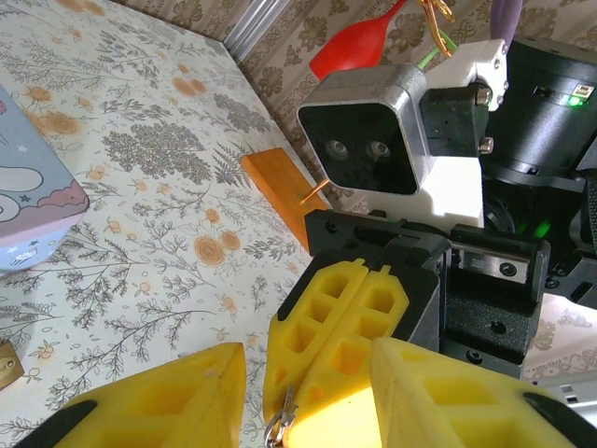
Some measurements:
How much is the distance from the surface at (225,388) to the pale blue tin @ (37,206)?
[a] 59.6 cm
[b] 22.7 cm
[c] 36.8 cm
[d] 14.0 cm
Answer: [b]
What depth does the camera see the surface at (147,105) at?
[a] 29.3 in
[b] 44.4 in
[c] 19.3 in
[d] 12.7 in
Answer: [c]
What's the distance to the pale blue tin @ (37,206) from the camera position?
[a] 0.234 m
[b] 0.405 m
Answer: [a]
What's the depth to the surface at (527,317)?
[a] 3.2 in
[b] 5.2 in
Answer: [b]
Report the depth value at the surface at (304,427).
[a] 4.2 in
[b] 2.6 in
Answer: [a]
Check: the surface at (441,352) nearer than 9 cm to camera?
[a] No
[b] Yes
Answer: [a]
